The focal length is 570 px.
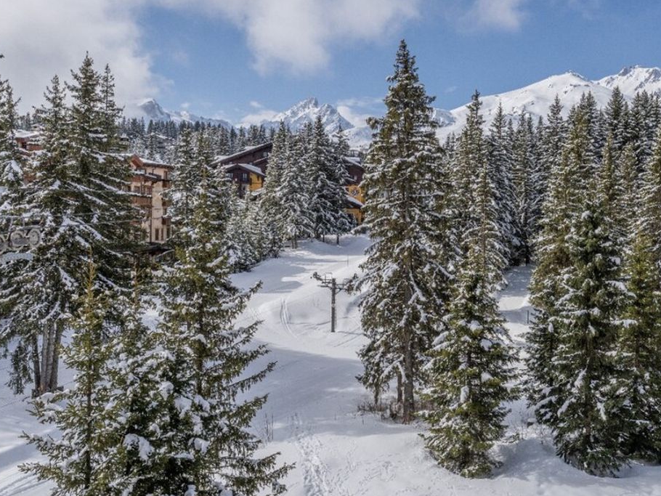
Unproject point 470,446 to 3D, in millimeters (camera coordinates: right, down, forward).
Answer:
(4154, 5756, 16131)

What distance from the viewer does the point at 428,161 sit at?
22.5 meters

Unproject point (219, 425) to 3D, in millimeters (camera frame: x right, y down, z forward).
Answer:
(-1859, 3130, 10601)

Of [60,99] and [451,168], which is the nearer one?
[60,99]

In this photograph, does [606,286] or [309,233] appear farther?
[309,233]

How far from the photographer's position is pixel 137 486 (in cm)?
898

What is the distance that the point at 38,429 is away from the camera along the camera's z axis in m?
22.5

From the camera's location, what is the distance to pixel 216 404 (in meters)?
11.5

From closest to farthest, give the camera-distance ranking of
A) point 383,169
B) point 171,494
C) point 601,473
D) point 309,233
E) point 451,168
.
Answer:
point 171,494 < point 601,473 < point 383,169 < point 451,168 < point 309,233

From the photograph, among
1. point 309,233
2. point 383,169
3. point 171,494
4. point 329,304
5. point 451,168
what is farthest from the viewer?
point 309,233

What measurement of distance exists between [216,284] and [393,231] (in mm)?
10573

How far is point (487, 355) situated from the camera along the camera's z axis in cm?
1608

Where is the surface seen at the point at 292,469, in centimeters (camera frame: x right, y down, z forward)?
(-103, 704, 1869)

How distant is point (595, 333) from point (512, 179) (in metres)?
43.3

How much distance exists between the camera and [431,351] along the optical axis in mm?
18549

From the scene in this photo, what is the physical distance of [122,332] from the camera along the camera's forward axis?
10.2 metres

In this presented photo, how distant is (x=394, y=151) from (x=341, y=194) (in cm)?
4518

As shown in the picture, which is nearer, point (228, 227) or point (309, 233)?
point (228, 227)

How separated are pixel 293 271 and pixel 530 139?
3226 centimetres

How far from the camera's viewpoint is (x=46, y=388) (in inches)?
976

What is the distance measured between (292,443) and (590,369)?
10869 mm

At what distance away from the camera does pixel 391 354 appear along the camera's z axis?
2272cm

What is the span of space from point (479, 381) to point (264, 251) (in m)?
43.1
